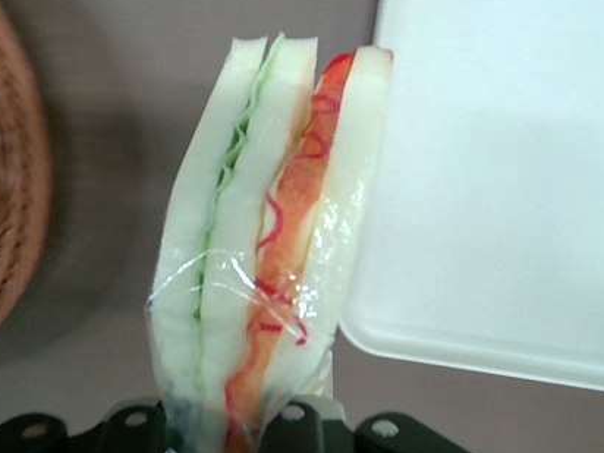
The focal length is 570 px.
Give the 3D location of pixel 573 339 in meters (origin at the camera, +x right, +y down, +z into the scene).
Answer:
(0.169, 0.070, 0.355)

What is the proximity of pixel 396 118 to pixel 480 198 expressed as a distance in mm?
69

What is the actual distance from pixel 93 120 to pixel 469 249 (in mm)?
241

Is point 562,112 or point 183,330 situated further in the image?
point 562,112

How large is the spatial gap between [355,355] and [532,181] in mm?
155

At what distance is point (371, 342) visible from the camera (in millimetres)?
366

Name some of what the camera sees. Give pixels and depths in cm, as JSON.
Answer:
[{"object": "tray", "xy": [571, 134], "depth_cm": 31.8}]

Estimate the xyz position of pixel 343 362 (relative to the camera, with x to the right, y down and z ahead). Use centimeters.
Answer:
(2.7, 8.8, 37.6)

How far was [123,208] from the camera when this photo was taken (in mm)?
358

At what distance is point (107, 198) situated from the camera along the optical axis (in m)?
0.357

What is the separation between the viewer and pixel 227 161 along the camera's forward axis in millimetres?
136

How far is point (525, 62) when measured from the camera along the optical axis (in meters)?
0.308

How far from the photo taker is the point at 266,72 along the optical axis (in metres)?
0.145

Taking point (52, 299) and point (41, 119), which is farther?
point (52, 299)

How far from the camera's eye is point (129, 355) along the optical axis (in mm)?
389

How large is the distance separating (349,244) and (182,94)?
0.232m

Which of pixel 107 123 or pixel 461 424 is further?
pixel 461 424

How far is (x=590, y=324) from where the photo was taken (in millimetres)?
351
